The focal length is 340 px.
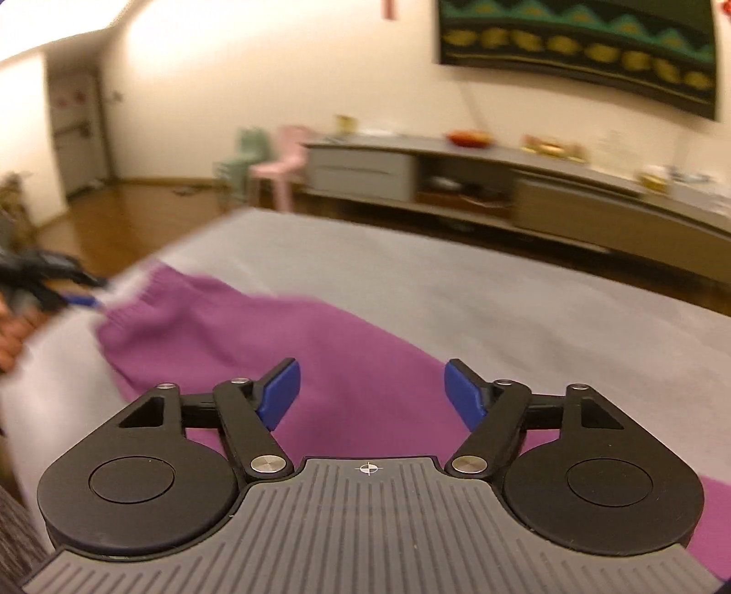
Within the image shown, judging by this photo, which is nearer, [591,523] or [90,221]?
[591,523]

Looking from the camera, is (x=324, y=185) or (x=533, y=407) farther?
(x=324, y=185)

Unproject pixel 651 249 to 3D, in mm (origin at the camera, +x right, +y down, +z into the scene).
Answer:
(1135, -175, 1045)

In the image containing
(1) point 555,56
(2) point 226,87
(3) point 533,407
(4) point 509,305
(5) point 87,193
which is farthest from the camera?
(5) point 87,193

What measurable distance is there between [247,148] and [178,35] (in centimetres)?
148.6

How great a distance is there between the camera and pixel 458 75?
1428 mm

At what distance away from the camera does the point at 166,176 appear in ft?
9.98

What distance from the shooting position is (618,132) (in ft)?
3.81

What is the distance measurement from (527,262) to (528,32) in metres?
1.31

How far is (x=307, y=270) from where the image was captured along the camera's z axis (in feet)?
1.64

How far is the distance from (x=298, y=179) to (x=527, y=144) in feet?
4.48

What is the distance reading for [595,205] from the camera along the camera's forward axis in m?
1.10

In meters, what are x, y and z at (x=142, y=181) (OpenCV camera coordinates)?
(-2.779, -1.328, 3.267)

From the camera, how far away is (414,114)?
1657 millimetres

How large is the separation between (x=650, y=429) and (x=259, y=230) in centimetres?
69.5

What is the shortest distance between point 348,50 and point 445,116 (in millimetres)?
701

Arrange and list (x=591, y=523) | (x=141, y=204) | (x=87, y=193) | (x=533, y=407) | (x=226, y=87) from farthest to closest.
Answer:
(x=87, y=193)
(x=141, y=204)
(x=226, y=87)
(x=533, y=407)
(x=591, y=523)

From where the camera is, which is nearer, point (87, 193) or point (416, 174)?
point (416, 174)

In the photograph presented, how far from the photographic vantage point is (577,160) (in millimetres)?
1317

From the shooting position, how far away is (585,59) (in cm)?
100.3

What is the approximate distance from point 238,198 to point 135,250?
0.81 m

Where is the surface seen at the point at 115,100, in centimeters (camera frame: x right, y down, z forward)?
(-325.6, -242.4, 286.5)

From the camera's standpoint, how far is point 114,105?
2.94m
